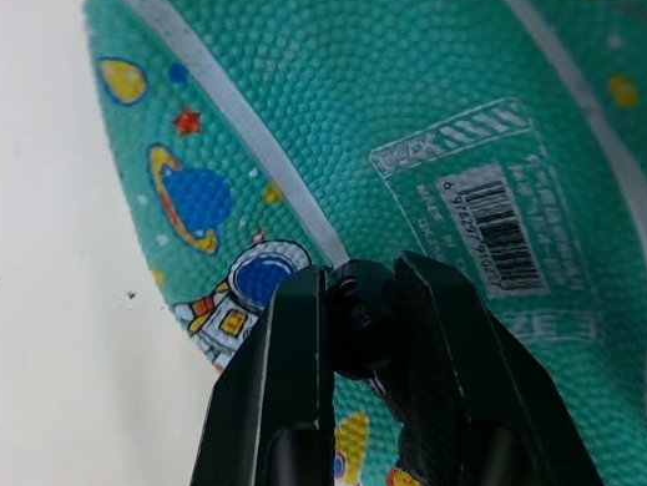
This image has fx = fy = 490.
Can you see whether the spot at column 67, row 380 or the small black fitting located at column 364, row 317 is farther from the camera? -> The spot at column 67, row 380 is the farther one.
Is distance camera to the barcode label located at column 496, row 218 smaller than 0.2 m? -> yes
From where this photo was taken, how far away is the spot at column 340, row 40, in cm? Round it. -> About 8 cm from the camera.
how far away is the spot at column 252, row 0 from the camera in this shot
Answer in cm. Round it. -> Approximately 8 cm.
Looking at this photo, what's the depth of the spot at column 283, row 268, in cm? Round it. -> I'd say 10 cm.
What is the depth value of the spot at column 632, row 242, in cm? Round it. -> The camera is 8 cm from the spot at column 632, row 242.
